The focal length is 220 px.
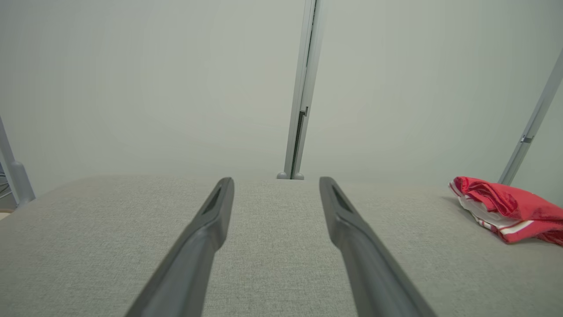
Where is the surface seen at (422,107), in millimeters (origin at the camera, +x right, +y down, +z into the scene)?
(540, -232, 813)

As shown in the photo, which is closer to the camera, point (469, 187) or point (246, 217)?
point (246, 217)

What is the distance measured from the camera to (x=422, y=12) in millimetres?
681

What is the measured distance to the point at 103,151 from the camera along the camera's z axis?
74.9cm

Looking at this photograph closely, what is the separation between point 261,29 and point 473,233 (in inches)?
29.19

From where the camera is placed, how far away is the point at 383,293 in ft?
0.177

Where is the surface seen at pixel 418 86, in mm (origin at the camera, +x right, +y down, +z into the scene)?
(501, -300, 779)

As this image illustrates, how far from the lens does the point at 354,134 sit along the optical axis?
32.74 inches

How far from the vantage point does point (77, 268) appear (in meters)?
0.232

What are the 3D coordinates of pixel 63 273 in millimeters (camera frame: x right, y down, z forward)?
(-240, 116, 224)

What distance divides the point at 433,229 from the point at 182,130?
2.502ft

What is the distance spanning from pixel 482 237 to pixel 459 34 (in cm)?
73.7

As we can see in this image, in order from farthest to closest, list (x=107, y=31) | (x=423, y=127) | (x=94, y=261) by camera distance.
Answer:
(x=423, y=127), (x=107, y=31), (x=94, y=261)

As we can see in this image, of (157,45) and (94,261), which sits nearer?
(94,261)

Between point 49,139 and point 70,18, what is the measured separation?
40.8 cm

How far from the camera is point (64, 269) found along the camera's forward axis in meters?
0.228

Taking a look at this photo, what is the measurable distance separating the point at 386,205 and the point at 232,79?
59.3 cm

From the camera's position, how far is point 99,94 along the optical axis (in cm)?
67.6

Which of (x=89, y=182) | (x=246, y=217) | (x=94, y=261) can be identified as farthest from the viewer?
(x=89, y=182)

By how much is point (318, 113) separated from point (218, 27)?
0.423 meters

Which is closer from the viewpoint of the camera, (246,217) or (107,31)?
(246,217)

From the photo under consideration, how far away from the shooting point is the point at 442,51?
0.735 m

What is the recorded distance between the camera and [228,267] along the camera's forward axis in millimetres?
253
